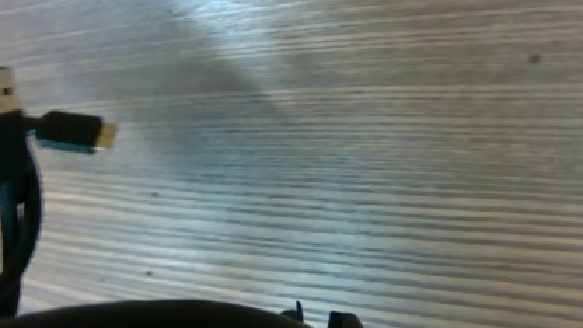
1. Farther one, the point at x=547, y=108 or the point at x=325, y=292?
the point at x=325, y=292
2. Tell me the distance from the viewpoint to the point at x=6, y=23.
~24.0 centimeters
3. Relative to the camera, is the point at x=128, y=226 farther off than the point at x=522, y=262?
yes
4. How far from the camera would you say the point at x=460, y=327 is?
~20.7 centimeters
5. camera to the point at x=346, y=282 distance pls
~22.3 centimeters
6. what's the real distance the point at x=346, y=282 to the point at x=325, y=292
~1.5 centimeters
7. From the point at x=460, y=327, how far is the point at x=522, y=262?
~4.7 centimeters
